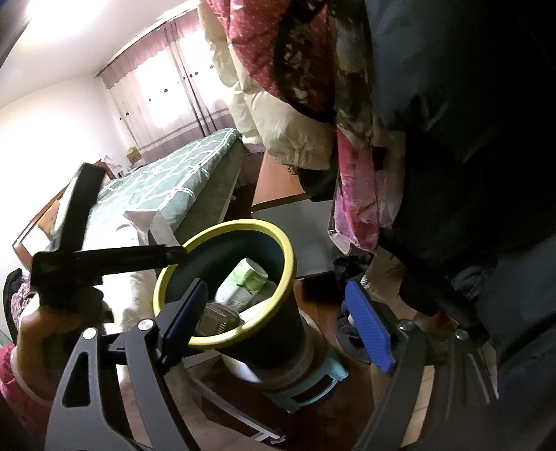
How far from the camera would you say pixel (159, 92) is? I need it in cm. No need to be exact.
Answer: 233 centimeters
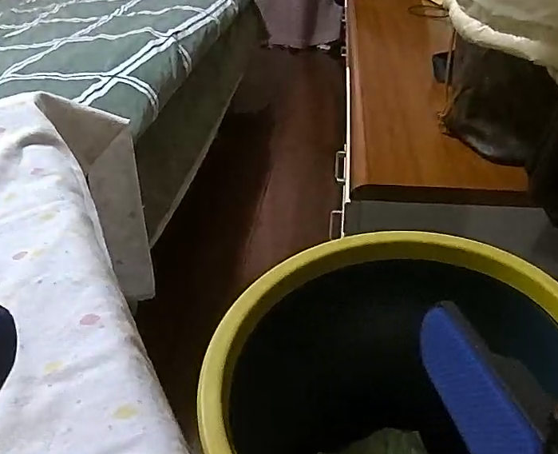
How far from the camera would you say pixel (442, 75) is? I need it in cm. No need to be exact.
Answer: 86 centimeters
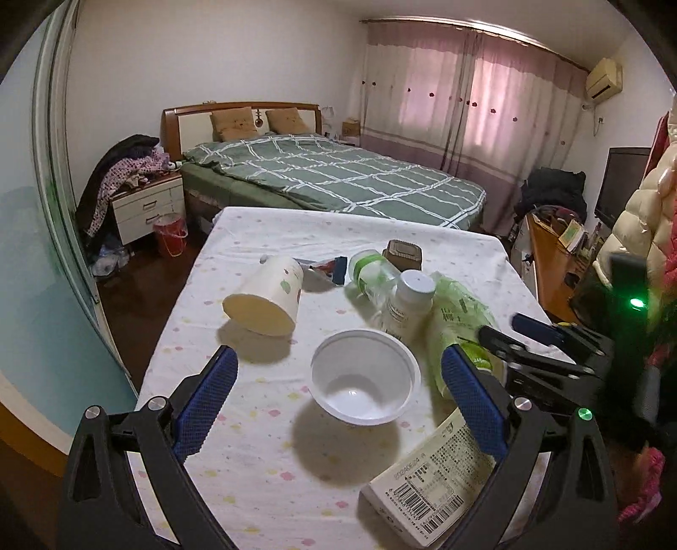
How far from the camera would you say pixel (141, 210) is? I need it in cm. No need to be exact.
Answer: 141 centimeters
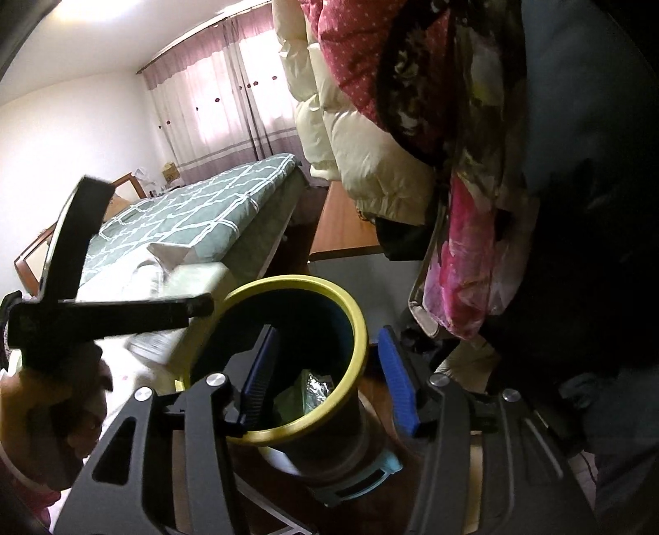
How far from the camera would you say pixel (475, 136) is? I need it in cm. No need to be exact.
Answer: 11 centimeters
